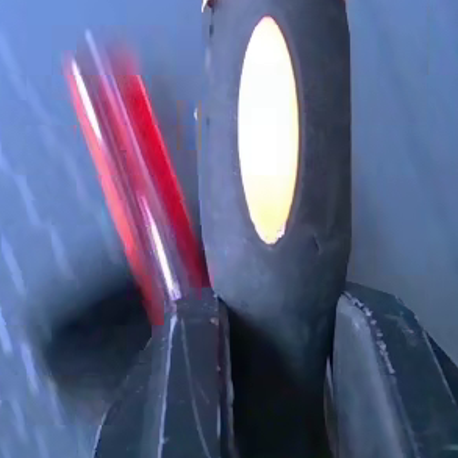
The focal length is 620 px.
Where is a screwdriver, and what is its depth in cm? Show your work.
Location: (277, 113)
Edge pixels: (210, 271), (346, 271)
Apparent size = 346 - 210 = 136 px
True size ≈ 2.0 cm
Depth = focal length · true size / apparent size = 620 · 2.0 / 136 = 9.1 cm
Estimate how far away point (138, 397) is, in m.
0.076
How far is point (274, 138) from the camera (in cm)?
8.8
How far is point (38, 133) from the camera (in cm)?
21.5
